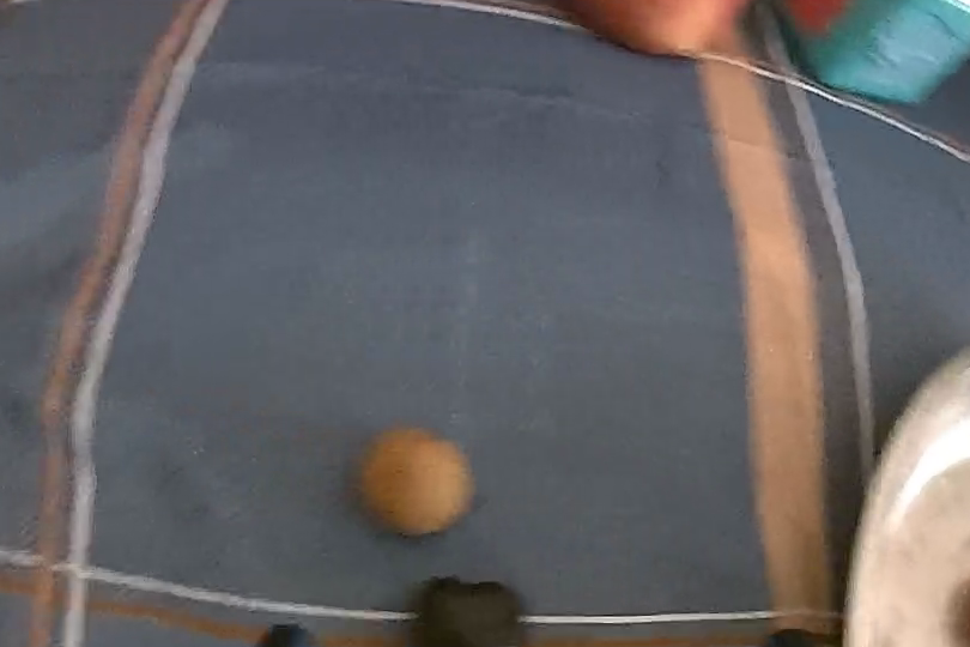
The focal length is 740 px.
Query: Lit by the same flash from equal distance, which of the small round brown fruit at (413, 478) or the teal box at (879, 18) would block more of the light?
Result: the teal box
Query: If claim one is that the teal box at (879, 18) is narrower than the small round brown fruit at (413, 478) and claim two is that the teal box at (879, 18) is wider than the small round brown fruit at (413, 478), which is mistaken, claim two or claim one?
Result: claim one
